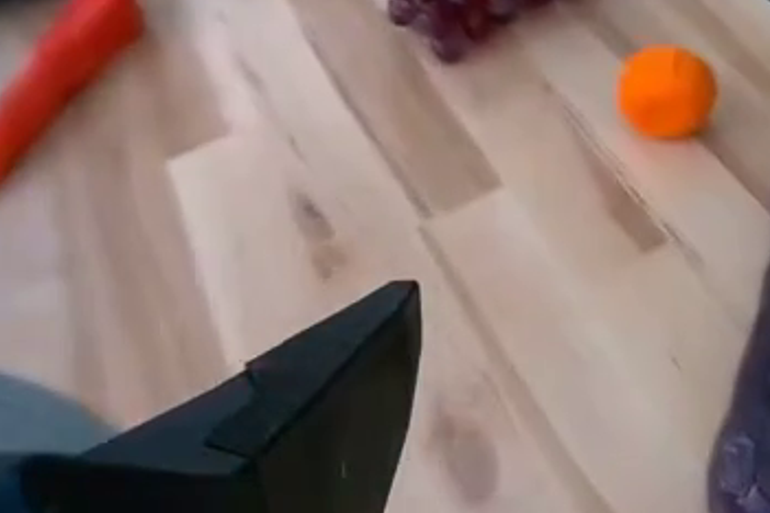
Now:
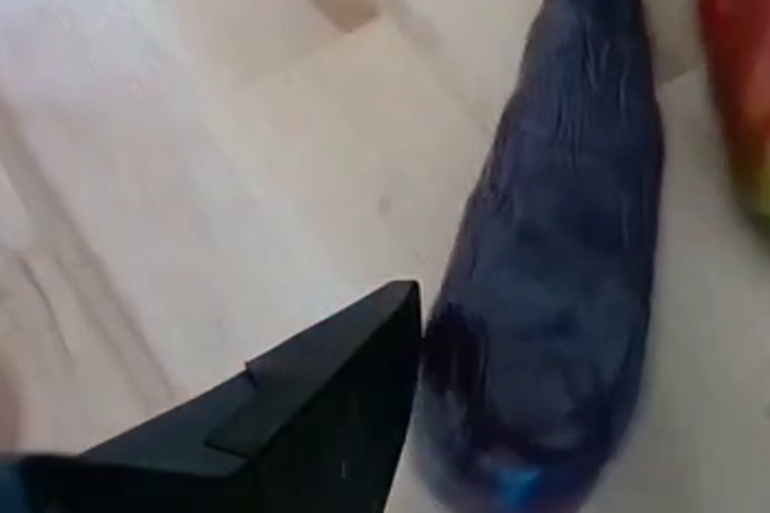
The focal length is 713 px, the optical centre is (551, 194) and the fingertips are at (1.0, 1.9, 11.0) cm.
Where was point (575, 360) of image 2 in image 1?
out of view
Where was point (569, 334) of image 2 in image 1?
out of view
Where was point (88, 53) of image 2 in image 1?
[505, 262]
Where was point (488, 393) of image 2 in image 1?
[764, 473]
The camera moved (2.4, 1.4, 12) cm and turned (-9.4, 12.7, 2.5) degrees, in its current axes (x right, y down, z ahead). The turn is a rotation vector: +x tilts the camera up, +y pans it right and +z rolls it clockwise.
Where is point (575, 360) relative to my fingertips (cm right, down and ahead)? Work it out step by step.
Match in image 1: out of view, so can't triangulate
Estimated depth ≈ 10.3 cm
Right of the camera = (x − centre x) × depth ÷ focal length = (575 − 551) × 10.3 ÷ 713 = 0.3 cm
Down from the camera = (y − centre y) × depth ÷ focal length = (360 − 194) × 10.3 ÷ 713 = 2.4 cm
From the fingertips = (right, down, depth) − fingertips = (0.3, 2.4, 10.3) − (1.0, 1.9, 11.0) = (-0.7, 0.5, -0.7) cm
Between the fingers? yes
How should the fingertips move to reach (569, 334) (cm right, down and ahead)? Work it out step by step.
Match in image 1: out of view, so can't triangulate
Estimated depth ≈ 10.4 cm
Right of the camera = (x − centre x) × depth ÷ focal length = (569 − 551) × 10.4 ÷ 713 = 0.3 cm
Down from the camera = (y − centre y) × depth ÷ focal length = (334 − 194) × 10.4 ÷ 713 = 2.0 cm
From the fingertips = (right, down, depth) − fingertips = (0.3, 2.0, 10.4) − (1.0, 1.9, 11.0) = (-0.7, 0.1, -0.6) cm
Between the fingers? yes
